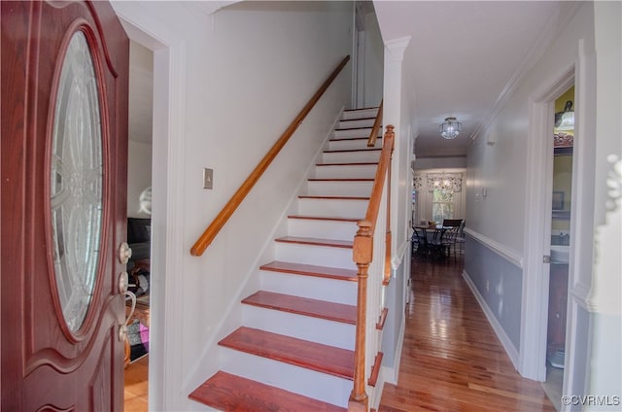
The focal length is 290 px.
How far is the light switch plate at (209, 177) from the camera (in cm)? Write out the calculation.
Edges: (208, 167), (208, 189)
True size: about 12.7 cm
Size in the image = 189 - 167 = 22 px
Depth = focal length * true size / size in the image = 290 * 12.7 / 22 = 167.4 cm
